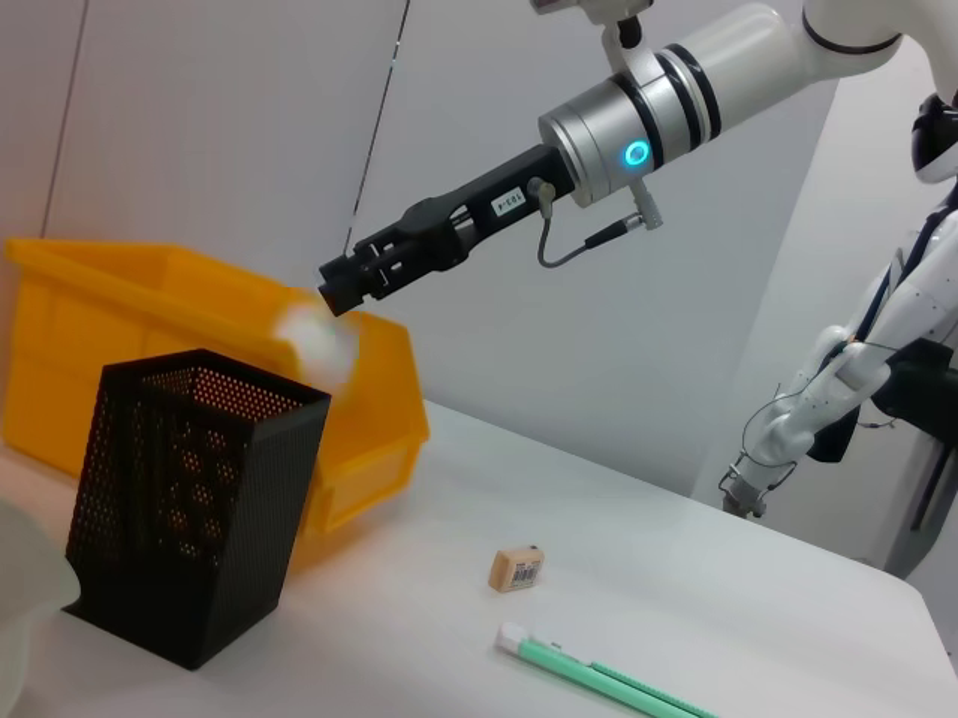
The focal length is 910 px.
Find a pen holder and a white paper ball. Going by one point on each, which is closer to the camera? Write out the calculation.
Pen holder: at (181, 510), depth ≈ 37.0 cm
White paper ball: at (318, 337), depth ≈ 55.0 cm
Compare the depths: 37.0 < 55.0
Answer: pen holder
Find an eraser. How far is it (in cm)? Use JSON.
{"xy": [520, 566], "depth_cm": 52.7}
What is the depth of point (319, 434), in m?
0.421
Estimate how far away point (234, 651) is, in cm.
40.1
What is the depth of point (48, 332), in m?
0.495
